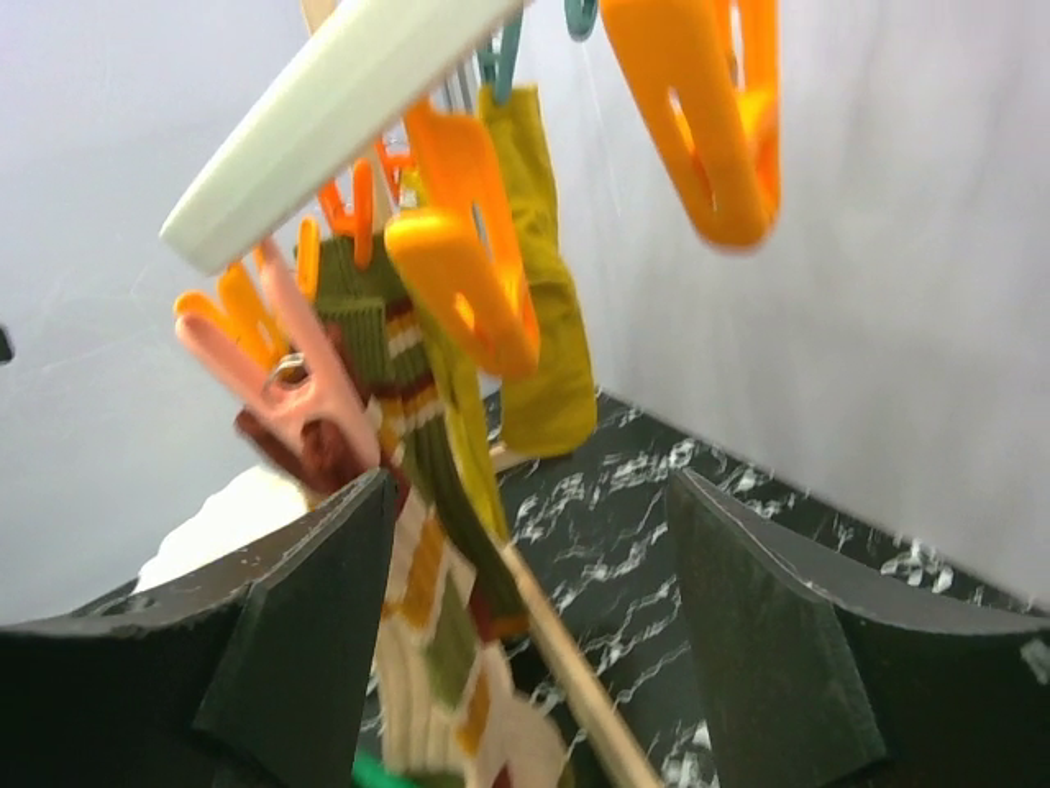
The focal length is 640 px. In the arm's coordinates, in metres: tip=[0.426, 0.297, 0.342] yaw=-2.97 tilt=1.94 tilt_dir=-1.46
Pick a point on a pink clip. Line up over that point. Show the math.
Pink clip: at (304, 403)
Going straight down, the gripper lands: below the image
Gap right in the image ≈ -0.050 m
Gap up in the image ≈ 0.015 m
Image right, in the arm's axes = (cos(yaw), sin(yaw)) = (cos(-2.97), sin(-2.97)) = (-0.985, -0.171)
Image up, in the arm's axes = (-sin(yaw), cos(yaw)) = (0.171, -0.985)
Move = gap right × image right + gap up × image up = -0.050 × (-0.985, -0.171) + 0.015 × (0.171, -0.985) = (0.052, -0.006) m
New position = tip + move = (0.426, 0.297) + (0.052, -0.006) = (0.478, 0.291) m
Length of the move = √(0.052² + (-0.006)²) = 0.052 m
Lined up to begin with (within 0.02 m)? 0.052 ≥ 0.02, so no
